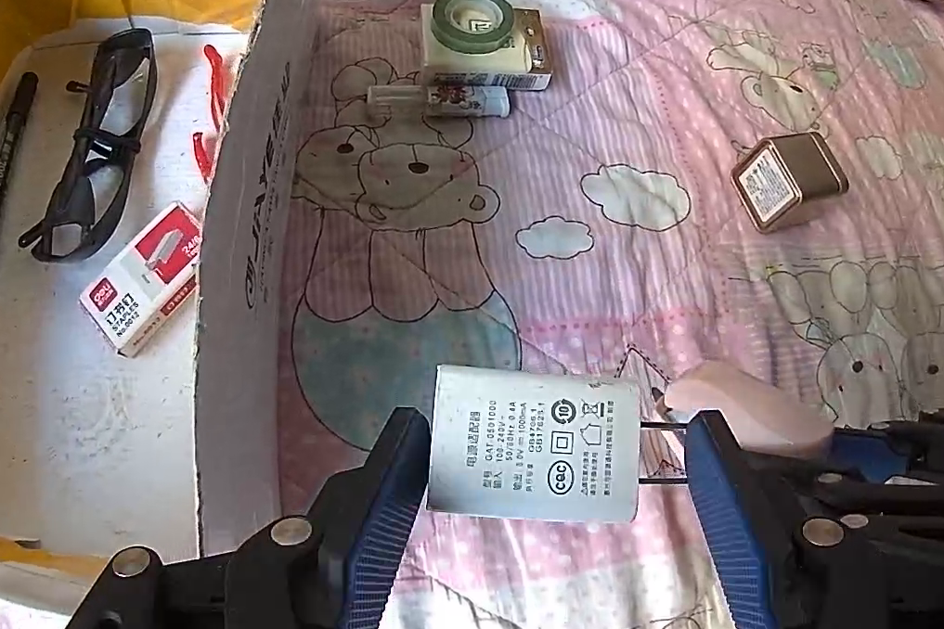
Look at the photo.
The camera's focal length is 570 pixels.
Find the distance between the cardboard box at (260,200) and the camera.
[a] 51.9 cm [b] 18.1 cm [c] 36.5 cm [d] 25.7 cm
[b]

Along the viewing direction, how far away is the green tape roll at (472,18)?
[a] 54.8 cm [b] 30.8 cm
[b]

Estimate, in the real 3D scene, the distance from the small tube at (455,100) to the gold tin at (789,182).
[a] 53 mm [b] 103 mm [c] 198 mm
[c]

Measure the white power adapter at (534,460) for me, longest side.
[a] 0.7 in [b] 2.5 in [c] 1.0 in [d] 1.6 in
[d]

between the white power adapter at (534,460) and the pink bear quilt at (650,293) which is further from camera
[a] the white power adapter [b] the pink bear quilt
[b]

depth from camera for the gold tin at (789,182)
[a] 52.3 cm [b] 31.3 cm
[b]

